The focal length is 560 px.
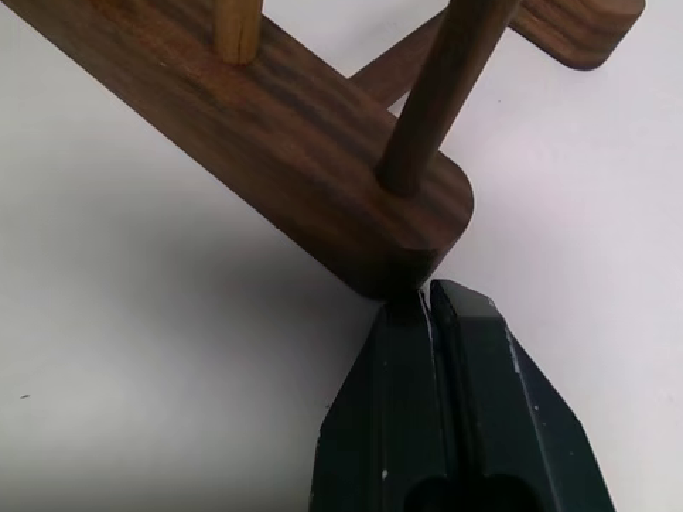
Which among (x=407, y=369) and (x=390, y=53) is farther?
(x=390, y=53)

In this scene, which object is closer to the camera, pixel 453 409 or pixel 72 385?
pixel 453 409

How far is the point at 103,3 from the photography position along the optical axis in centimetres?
10.1

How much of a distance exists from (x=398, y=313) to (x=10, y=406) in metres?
0.060

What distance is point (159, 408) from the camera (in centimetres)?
8.9

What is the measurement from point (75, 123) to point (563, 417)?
101 millimetres

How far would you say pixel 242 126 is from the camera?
0.095 metres

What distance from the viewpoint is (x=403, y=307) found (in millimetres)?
82

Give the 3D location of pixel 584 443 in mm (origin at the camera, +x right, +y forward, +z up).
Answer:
(28, 61, -21)

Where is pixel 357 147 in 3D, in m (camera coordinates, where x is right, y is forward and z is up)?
(0.003, 0.095, 0.018)

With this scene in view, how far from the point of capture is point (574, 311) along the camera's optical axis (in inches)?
4.27

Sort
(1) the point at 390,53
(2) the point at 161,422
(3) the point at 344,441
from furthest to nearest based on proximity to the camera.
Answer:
(1) the point at 390,53 → (2) the point at 161,422 → (3) the point at 344,441

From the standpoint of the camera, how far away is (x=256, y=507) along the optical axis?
0.085m

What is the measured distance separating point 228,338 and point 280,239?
2.2cm

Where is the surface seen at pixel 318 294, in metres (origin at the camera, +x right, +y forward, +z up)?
(-0.004, 0.103, -0.007)

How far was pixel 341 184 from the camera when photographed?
91 mm

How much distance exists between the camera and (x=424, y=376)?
68 mm

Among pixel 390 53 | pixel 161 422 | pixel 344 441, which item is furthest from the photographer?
pixel 390 53

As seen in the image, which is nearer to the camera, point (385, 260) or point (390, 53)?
point (385, 260)

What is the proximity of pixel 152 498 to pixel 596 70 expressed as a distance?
0.153m

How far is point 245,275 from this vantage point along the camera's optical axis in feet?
0.336

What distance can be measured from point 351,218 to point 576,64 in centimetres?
10.0
